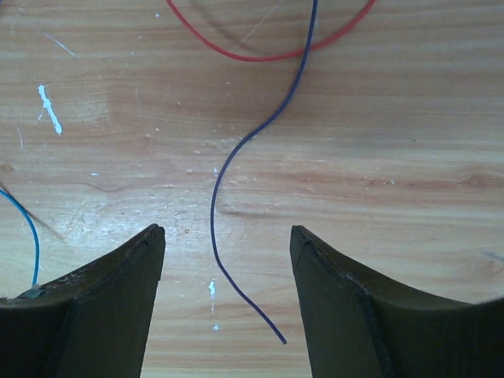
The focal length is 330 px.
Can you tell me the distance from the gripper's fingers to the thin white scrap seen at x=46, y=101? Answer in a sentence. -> The thin white scrap seen at x=46, y=101 is located 115 millimeters from the end effector's fingertips.
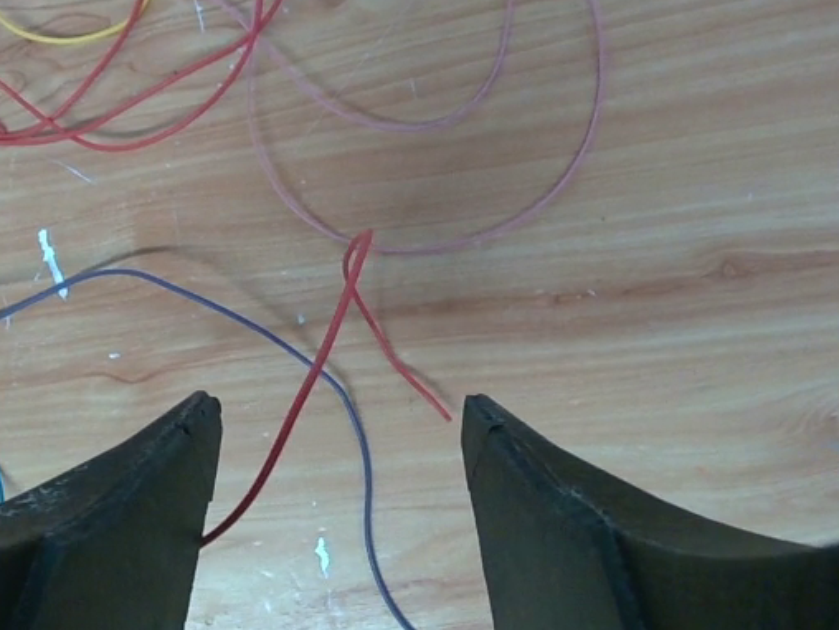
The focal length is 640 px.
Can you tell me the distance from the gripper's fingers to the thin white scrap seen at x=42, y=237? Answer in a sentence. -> The thin white scrap seen at x=42, y=237 is located 144 millimeters from the end effector's fingertips.
